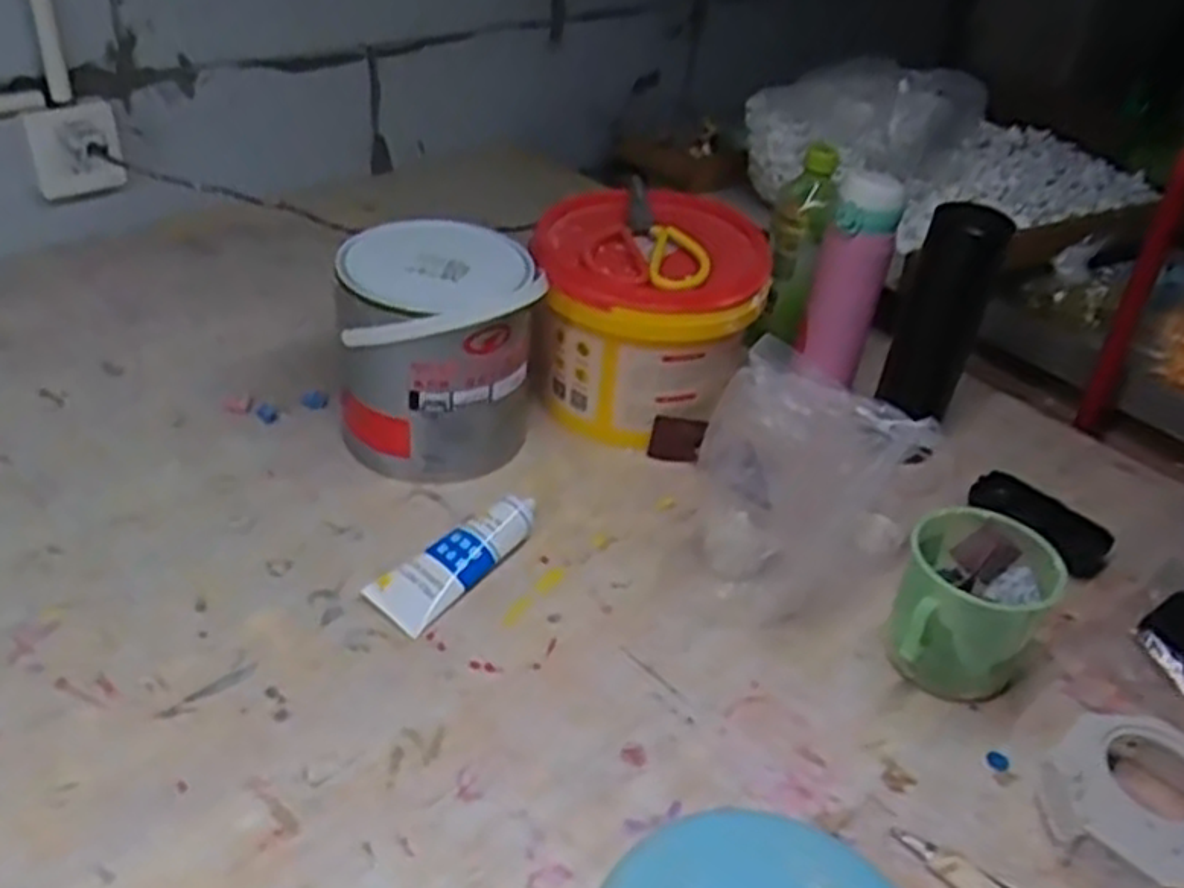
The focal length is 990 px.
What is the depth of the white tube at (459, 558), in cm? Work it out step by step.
Edge pixels: (393, 622), (531, 498)
Real span ≈ 13.6 cm
Span in pixels = √((531 - 393)² + (622 - 498)²) = 186 px
Depth = focal length × real span / span in pixels = 990 × 13.6 / 186 = 72.4 cm
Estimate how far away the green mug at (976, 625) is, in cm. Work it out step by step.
Edge pixels: (1014, 520), (913, 683)
Real span ≈ 13.5 cm
Span in pixels = √((1014 - 913)² + (683 - 520)²) = 192 px
Depth = focal length × real span / span in pixels = 990 × 13.5 / 192 = 69.6 cm
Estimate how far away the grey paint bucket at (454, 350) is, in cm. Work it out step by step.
Edge pixels: (440, 219), (440, 482)
Real span ≈ 21.7 cm
Span in pixels = 482 - 219 = 263 px
Depth = focal length × real span / span in pixels = 990 × 21.7 / 263 = 81.7 cm
